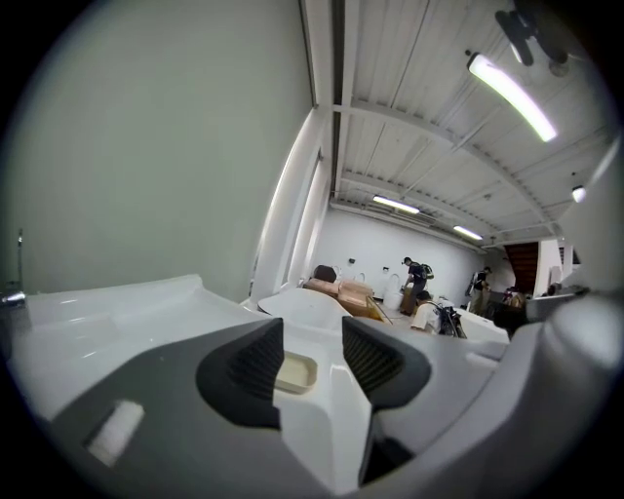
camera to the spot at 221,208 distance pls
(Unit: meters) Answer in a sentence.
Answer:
Measured from the camera, the spot at 221,208 is 0.623 m away.
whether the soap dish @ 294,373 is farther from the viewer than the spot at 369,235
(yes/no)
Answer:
no
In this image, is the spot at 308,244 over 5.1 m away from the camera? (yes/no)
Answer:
no
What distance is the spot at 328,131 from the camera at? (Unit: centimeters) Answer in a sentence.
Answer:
The camera is separated from the spot at 328,131 by 165.9 cm.
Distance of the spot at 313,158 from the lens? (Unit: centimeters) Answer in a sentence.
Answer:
The range from the camera to the spot at 313,158 is 133.3 cm.
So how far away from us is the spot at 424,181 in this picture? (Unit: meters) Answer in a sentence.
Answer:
Measured from the camera, the spot at 424,181 is 2.407 m away.
